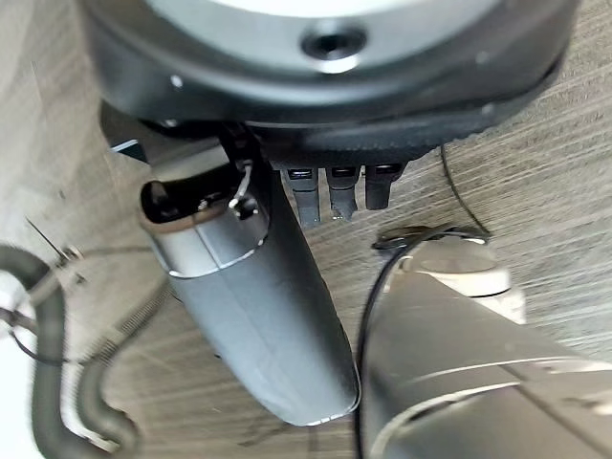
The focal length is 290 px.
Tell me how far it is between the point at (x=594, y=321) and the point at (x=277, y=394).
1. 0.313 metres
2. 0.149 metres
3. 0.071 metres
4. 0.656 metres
4
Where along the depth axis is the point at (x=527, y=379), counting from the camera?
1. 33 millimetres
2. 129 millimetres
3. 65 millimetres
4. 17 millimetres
2
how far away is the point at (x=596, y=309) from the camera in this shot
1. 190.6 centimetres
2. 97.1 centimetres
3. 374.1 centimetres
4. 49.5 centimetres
4
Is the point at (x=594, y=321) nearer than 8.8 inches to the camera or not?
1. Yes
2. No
2
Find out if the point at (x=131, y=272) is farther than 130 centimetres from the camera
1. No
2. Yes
1
